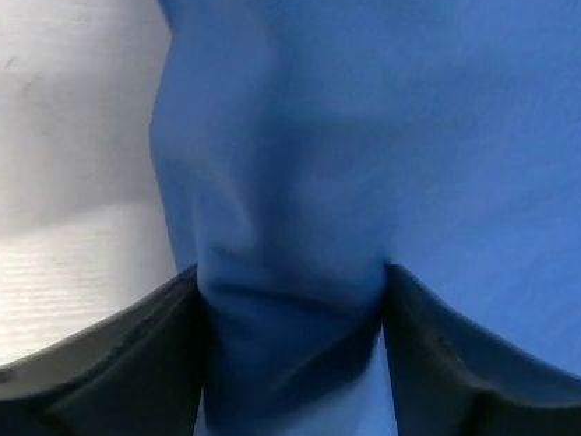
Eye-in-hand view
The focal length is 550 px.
Has the surface at (407,90) got more than 80 millimeters of space between it and the camera? Return a boolean. -> True
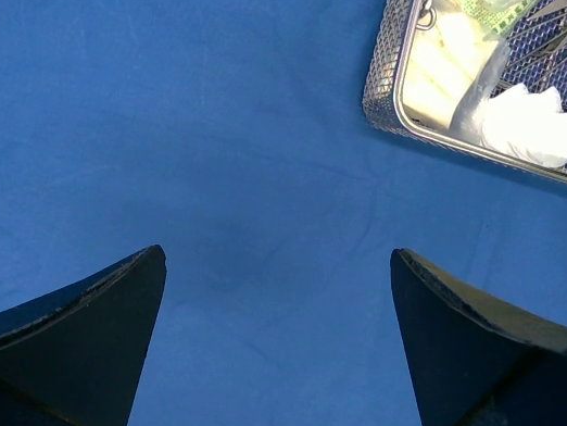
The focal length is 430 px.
Has the surface at (183,50) got more than 200 millimeters of space between it and the camera? Return a boolean. -> True
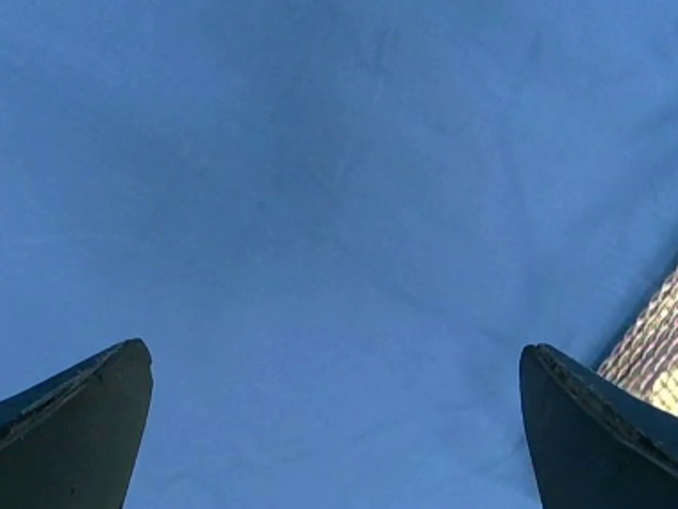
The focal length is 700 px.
Has the surface at (400,263) got more than 700 millimeters of space between it and the camera? Return a boolean. -> False
